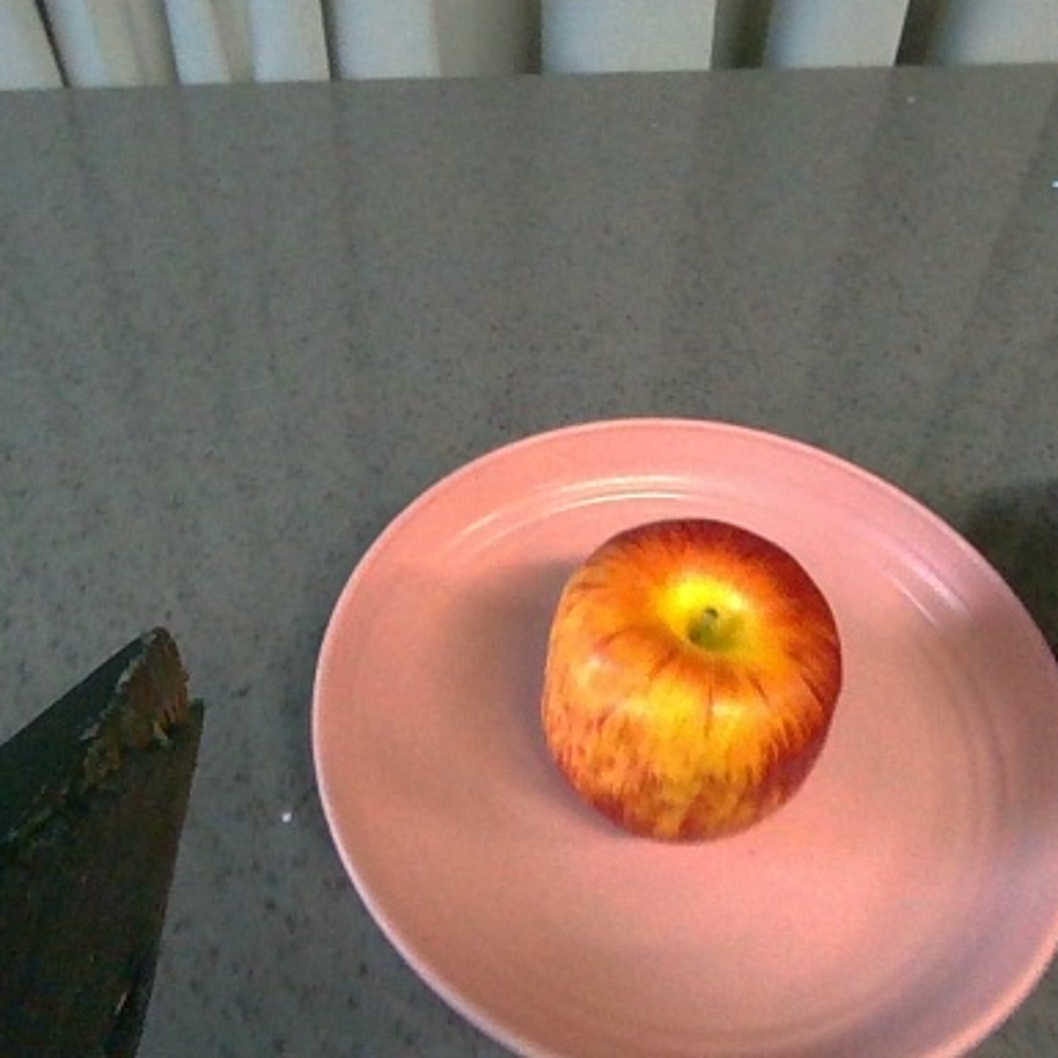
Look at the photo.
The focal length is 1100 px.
**What width must the gripper clear to close on the apple? Tell me briefly.**
The apple is approximately 66 millimeters in width.

**Compute the depth of the apple in camera coordinates. Tell me briefly.**
The camera sees the apple at a depth of 234 millimeters.

**Work out how far the plate is from the camera's viewpoint. Tell me briefly.**
The z-distance from the camera to the plate is 276 millimeters.

